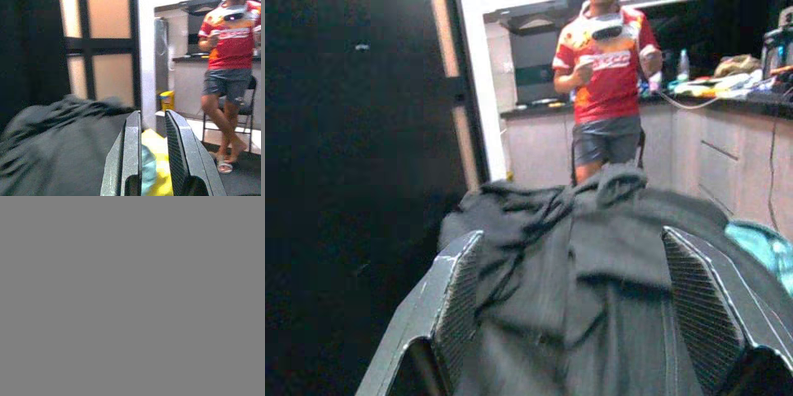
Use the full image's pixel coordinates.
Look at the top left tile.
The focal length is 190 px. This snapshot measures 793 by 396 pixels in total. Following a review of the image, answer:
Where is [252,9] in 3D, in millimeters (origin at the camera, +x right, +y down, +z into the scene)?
(850, -619, 1286)

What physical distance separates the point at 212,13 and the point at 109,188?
64.74 inches

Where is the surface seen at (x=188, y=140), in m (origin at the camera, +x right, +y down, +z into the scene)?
(0.026, 0.019, 0.084)

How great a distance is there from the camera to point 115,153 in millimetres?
80

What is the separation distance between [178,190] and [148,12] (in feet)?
4.128

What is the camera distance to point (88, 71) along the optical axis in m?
0.948

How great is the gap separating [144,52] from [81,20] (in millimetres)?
465

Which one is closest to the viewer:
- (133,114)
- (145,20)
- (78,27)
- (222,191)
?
(222,191)

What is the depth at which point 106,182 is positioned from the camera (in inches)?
2.78

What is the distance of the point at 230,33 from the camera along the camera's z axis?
1333mm

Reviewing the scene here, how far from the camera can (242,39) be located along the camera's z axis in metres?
1.310

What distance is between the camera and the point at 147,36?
1223 millimetres

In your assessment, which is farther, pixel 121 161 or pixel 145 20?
pixel 145 20

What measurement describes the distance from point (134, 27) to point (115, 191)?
113.8 cm

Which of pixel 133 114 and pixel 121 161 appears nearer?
pixel 121 161

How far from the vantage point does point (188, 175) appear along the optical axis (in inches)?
2.79

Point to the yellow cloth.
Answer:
(158, 157)

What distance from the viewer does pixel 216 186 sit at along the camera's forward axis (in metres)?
0.066

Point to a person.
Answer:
(230, 50)
